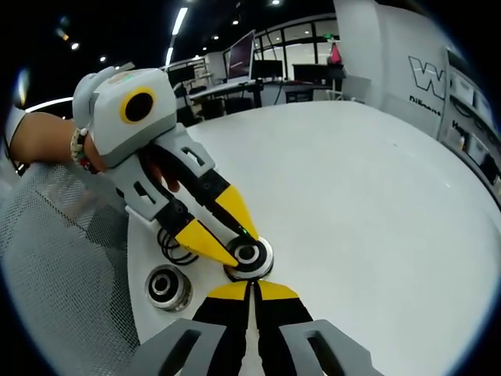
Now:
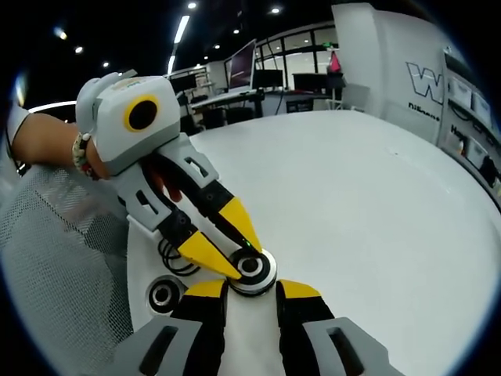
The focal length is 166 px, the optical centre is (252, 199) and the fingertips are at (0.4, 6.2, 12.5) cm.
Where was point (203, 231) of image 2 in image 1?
[200, 219]
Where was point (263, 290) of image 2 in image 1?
[259, 277]
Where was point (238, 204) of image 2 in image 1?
[234, 192]
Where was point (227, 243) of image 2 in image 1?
[224, 231]
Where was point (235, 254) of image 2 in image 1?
[232, 242]
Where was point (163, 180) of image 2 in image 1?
[161, 171]
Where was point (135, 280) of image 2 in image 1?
[135, 271]
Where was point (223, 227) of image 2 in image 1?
[220, 215]
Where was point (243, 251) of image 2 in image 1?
[240, 239]
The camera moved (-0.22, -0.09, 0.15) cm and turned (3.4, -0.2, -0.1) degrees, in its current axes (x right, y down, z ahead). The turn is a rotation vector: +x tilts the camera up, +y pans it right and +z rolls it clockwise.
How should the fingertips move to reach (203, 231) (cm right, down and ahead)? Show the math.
In image 1: (200, 219)
Lens distortion: small
With the camera's turn undone = (200, 219) rotated by (-3.4, 0.2, 0.1) degrees = (200, 229)
Parallax in x = 200 - 203 = -3 px, too small to triangulate
Depth ≈ 18.2 cm
Right of the camera ≈ -5.6 cm
Down from the camera ≈ 3.7 cm
Offset = (right, down, depth) - fingertips = (-5.6, 3.7, 18.2) - (0.4, 6.2, 12.5) = (-6.0, -2.5, 5.7) cm
Between the fingers? no
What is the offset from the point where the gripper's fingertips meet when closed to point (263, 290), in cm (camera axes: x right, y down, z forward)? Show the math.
In image 1: (259, 277)
Lens distortion: too large to triangulate
Depth ≈ 11.5 cm
Right of the camera ≈ 0.8 cm
Down from the camera ≈ 7.1 cm
Offset = (right, down, depth) - fingertips = (0.8, 7.1, 11.5) - (0.4, 6.2, 12.5) = (0.4, 0.9, -1.0) cm
Between the fingers? yes
